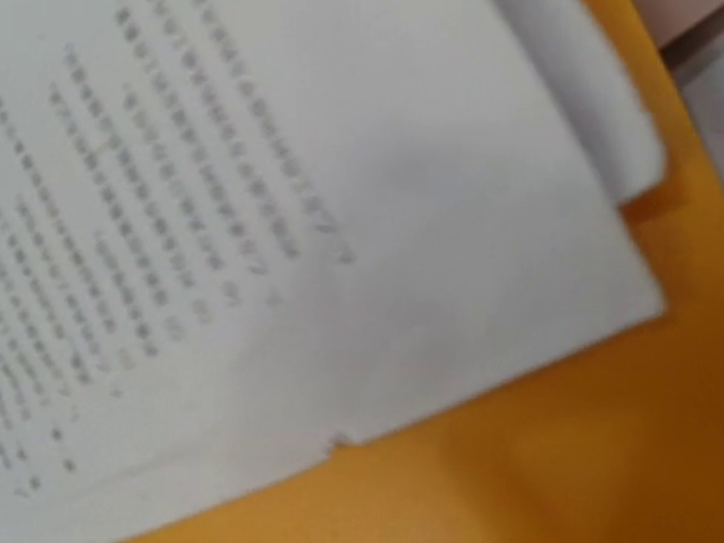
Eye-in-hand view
(1) Please tell me the depth of the point at (289, 435) as seen from the camera.
A) 7.1 cm B) 15.6 cm
Solution: B
(2) Please tell me the depth of the point at (341, 307) as seen from the camera.
A) 72.2 cm B) 15.1 cm C) 33.0 cm
Solution: B
(3) Please tell me the depth of the point at (36, 182) as seen from the camera.
A) 27.1 cm B) 10.9 cm C) 42.9 cm D) 17.2 cm
Solution: D
